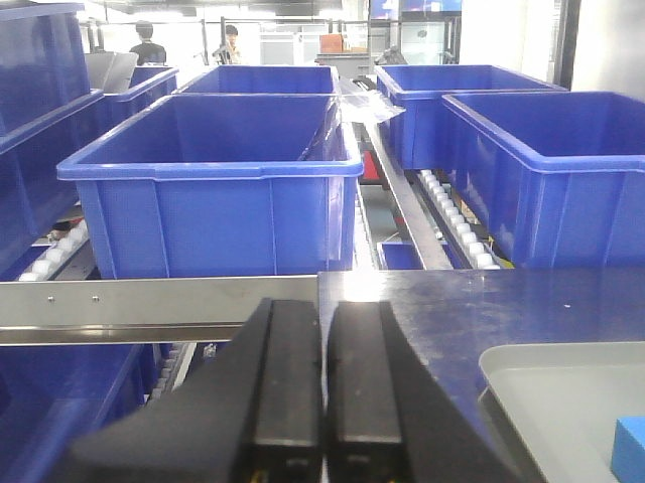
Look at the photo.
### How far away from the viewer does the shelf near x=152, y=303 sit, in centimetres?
Maybe 62.5 cm.

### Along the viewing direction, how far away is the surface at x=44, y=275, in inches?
26.8 in or so.

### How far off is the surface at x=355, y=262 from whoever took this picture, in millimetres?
Around 682 mm.

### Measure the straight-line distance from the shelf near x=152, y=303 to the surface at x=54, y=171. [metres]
I get 0.320 m.

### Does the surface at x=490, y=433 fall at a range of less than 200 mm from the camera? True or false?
False.

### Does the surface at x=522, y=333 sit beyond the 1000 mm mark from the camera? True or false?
False.

